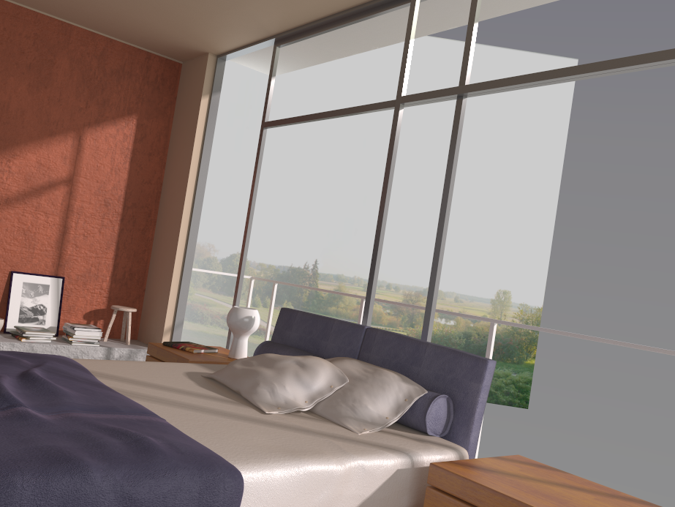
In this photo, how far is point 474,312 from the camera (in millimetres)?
23006

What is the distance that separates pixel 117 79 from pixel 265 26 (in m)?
1.82

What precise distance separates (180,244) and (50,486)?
15.4ft

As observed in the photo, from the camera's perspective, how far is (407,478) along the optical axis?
2469mm

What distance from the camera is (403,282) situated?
23.1 meters

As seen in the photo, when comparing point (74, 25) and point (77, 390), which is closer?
point (77, 390)

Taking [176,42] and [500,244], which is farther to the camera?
[500,244]

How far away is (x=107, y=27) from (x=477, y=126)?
18854 millimetres

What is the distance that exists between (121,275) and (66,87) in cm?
184

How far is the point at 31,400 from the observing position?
7.57ft

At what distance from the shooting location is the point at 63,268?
613 centimetres

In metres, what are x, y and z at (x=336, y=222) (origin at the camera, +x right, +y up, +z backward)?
(-0.02, 1.10, -23.19)

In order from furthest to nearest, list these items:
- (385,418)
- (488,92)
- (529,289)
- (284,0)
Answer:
(529,289) > (284,0) > (488,92) > (385,418)

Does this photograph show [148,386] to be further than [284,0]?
No

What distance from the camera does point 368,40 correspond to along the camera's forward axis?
17.5 feet

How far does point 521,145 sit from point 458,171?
8.07ft

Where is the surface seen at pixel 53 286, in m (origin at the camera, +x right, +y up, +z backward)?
(-2.63, -0.31, -6.06)

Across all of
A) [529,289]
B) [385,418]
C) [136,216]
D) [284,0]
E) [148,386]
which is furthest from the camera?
[529,289]

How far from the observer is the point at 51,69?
5.96m

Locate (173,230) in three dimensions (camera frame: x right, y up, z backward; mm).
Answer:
(-1590, 227, -6326)

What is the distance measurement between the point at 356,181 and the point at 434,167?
285cm

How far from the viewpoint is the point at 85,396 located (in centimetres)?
251

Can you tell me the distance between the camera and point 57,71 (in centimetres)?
599
